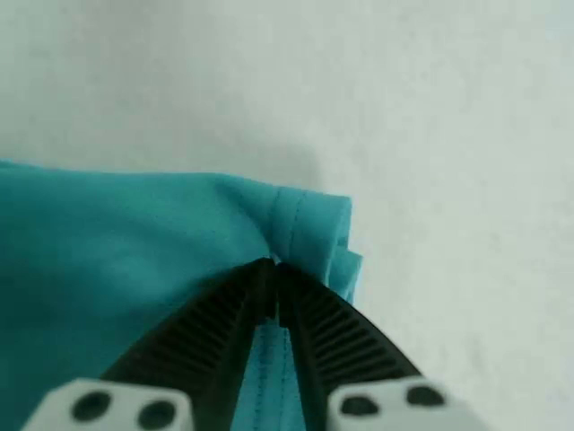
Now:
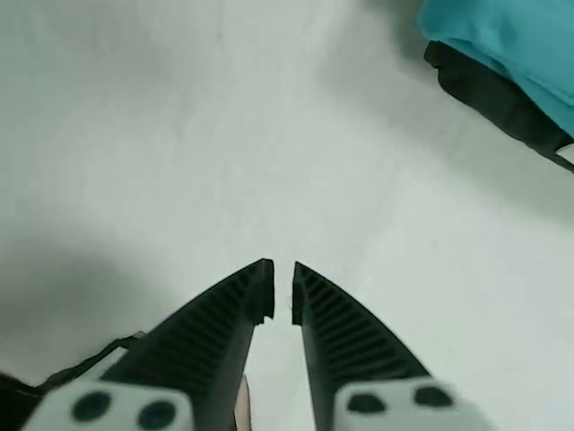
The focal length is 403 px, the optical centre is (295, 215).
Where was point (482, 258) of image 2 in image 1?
out of view
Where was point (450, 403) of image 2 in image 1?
on the gripper
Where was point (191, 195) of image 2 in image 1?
out of view
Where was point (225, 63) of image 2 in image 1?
out of view
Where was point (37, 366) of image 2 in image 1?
out of view
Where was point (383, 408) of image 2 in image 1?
on the gripper
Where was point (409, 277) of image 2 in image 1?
out of view
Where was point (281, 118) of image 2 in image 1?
out of view
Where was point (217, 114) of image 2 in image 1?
out of view
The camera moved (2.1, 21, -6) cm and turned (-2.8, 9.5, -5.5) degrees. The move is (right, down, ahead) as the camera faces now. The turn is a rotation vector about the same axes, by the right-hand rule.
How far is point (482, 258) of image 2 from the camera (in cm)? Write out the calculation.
In image 1: out of view, so can't triangulate
Estimated depth ≈ 25.5 cm
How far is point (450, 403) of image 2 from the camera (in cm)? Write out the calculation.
In image 1: it moves with the camera, so can't triangulate
Estimated depth ≈ 7.4 cm
